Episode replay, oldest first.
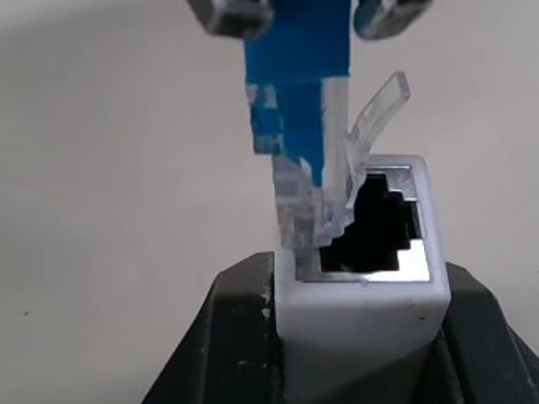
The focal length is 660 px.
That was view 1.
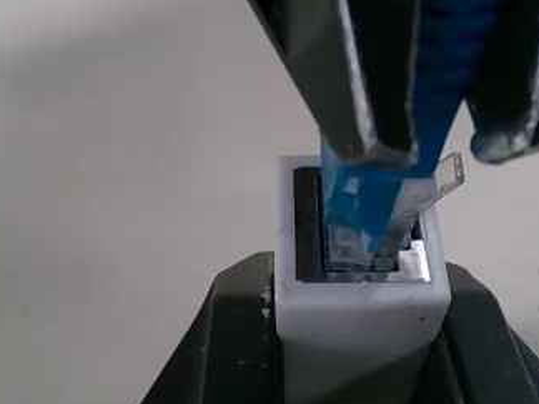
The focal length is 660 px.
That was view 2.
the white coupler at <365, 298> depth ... 68mm
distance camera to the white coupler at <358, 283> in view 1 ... 71mm
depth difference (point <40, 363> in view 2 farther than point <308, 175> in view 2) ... 21mm
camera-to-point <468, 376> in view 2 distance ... 65mm
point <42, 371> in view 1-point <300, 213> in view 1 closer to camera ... Point <300, 213> in view 1
